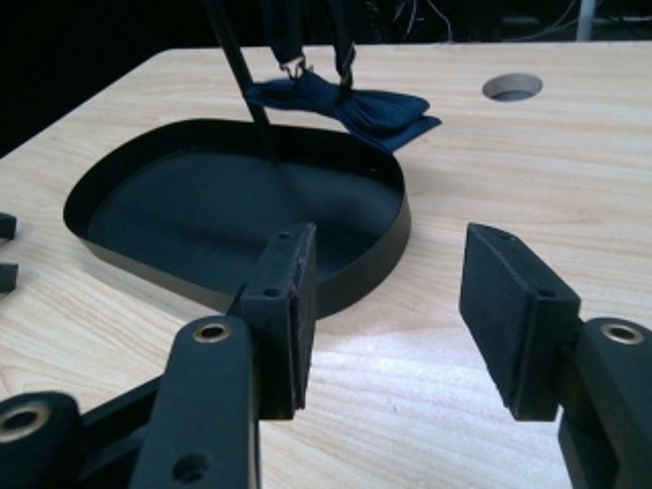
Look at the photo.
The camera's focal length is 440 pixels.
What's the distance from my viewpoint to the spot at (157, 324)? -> In camera coordinates, the spot at (157, 324) has a depth of 11.4 in.
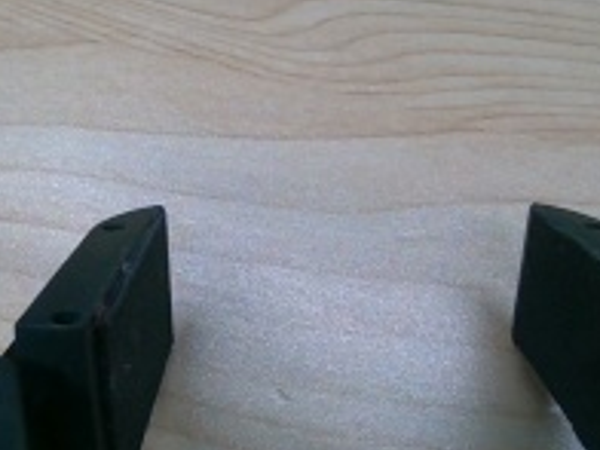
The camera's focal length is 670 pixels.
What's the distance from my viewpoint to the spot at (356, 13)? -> In camera coordinates, the spot at (356, 13) has a depth of 5.7 in.
